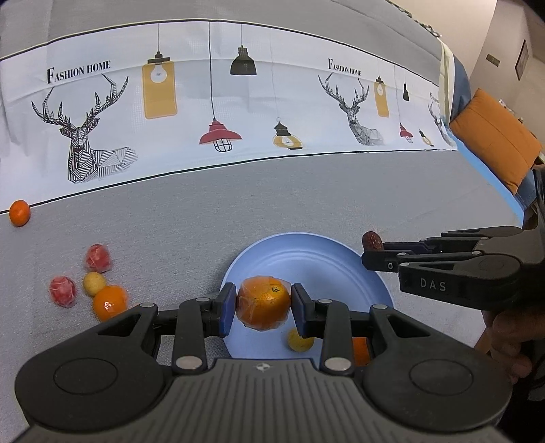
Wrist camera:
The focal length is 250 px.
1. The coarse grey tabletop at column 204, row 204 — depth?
roughly 34.0 cm
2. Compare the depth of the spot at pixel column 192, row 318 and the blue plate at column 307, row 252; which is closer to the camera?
the spot at pixel column 192, row 318
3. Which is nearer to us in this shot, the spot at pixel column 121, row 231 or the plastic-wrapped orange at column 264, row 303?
the plastic-wrapped orange at column 264, row 303
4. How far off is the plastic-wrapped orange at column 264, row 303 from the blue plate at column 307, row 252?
roughly 17.7 cm
